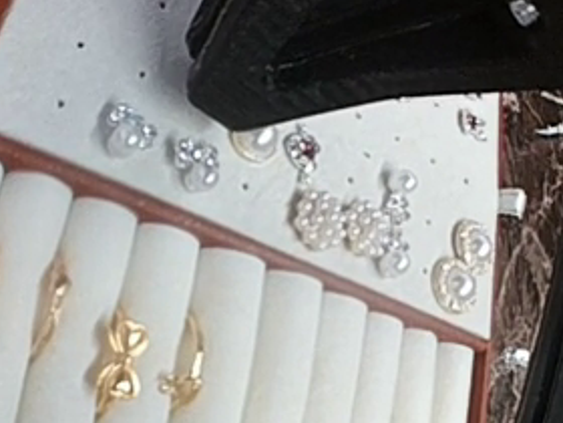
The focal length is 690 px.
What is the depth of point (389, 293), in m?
0.17
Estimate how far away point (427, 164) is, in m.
0.18
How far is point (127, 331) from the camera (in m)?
0.12
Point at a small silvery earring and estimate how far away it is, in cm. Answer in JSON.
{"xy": [196, 160], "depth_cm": 14.0}
